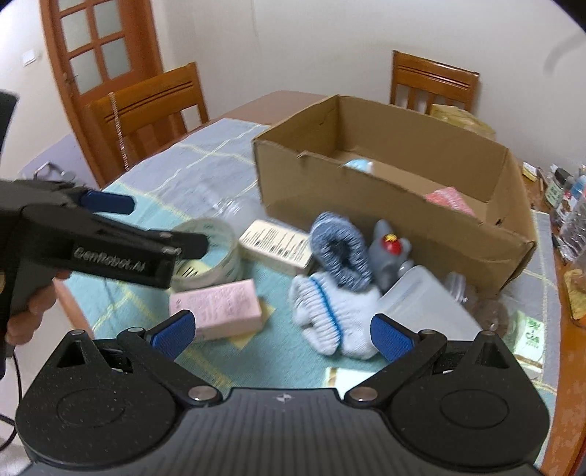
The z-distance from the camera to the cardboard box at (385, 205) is 218 millimetres.
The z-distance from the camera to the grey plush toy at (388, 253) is 204 millimetres.
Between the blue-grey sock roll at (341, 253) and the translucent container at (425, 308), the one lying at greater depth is the blue-grey sock roll.
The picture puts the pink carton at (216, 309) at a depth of 219 millimetres.
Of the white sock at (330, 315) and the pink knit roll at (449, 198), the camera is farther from the pink knit roll.
